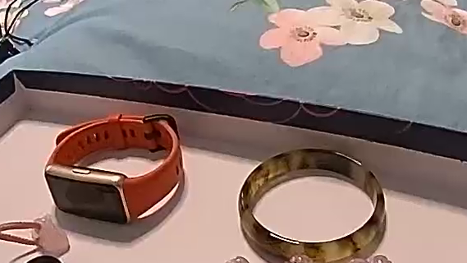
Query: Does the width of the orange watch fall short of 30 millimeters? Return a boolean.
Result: False
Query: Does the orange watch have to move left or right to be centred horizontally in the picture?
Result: Right
